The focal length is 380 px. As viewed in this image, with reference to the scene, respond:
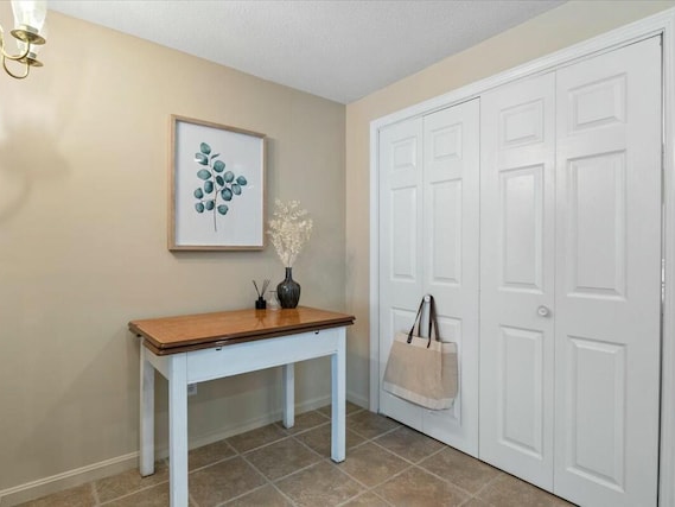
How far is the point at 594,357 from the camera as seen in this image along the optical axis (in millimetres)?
1723

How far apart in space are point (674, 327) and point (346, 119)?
94.5 inches

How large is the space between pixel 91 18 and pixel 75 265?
1237mm

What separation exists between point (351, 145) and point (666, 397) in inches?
93.1

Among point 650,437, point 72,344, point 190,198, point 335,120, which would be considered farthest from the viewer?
point 335,120

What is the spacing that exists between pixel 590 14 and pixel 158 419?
2.98 meters

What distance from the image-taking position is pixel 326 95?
2.83 meters

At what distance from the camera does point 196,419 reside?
2.24 metres

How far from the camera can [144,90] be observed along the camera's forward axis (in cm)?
205

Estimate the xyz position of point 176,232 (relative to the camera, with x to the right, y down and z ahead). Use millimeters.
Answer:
(-928, -122, 2139)

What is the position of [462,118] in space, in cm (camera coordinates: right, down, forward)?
(73, -79, 223)

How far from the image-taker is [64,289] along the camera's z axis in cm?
183

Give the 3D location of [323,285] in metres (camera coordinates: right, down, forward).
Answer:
(-0.11, 0.24, 2.85)

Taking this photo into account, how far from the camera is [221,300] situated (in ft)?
7.66

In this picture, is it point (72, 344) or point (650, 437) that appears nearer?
point (650, 437)

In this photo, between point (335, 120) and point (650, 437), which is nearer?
point (650, 437)

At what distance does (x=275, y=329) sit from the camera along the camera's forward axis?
5.88ft

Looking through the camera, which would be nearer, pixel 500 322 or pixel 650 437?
pixel 650 437

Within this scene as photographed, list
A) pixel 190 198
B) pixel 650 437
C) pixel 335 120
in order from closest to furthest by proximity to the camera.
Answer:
pixel 650 437 → pixel 190 198 → pixel 335 120

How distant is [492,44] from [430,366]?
185 cm

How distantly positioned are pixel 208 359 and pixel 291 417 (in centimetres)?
115

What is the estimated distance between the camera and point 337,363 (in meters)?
2.10

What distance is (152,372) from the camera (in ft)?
6.43
